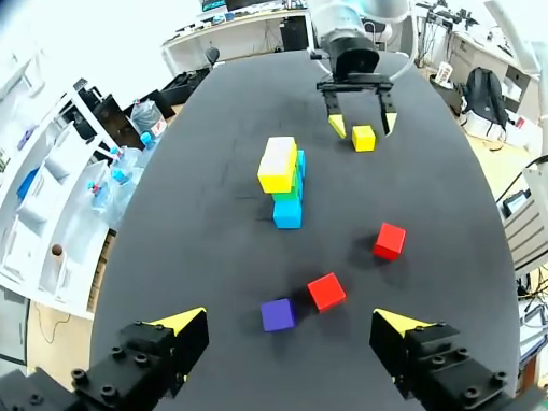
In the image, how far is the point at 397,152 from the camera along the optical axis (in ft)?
1.088

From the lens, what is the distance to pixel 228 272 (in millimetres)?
277

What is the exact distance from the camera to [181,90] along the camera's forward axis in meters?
2.120

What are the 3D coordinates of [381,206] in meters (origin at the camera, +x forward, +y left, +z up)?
(0.284, -0.146, 0.002)

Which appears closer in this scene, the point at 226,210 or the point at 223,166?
the point at 226,210

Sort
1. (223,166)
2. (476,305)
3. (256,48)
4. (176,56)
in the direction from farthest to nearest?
(256,48), (176,56), (223,166), (476,305)

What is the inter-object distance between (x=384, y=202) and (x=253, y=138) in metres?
0.259

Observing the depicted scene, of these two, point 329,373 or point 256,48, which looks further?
point 256,48

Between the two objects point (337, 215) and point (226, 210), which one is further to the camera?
point (226, 210)

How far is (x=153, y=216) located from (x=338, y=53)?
40.5cm

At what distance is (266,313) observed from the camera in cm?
21.2

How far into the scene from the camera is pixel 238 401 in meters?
0.183

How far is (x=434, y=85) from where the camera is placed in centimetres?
132.7

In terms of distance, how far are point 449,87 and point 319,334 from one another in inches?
81.04

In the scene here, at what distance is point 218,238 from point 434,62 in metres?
3.223

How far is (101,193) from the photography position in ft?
3.611

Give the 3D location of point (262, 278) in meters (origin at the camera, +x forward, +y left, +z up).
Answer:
(0.265, 0.015, -0.088)

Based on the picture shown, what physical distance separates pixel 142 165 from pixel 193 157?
0.970 m

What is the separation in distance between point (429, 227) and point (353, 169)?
5.56 inches

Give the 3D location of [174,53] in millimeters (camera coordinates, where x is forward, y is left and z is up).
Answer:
(2265, 1307, 2020)

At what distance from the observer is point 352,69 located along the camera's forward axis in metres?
0.312

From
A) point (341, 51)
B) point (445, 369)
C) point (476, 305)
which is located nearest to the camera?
point (445, 369)

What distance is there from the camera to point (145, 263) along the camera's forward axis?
0.313 meters
